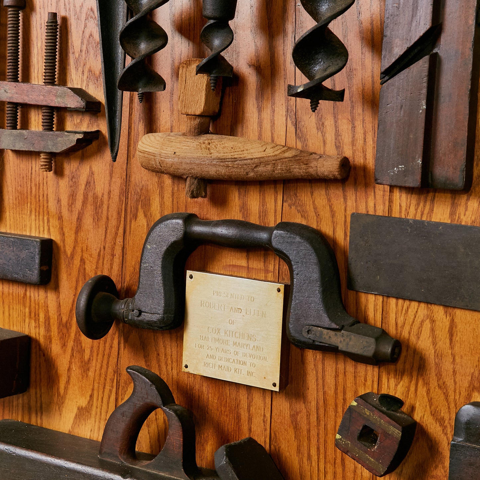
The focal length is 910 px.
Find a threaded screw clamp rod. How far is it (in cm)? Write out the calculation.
Pixel: (50, 80)
Opposite edges: (45, 171), (52, 13)
Span in the image = sqrt((52 - 45)^2 + (171 - 13)^2) = 158 px
True span ≈ 17.5 cm
Distance from the camera = focal length * true span / span in the image = 910 * 17.5 / 158 = 100.8 cm
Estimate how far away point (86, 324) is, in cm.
96.5
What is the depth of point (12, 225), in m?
1.066
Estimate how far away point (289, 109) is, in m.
0.909
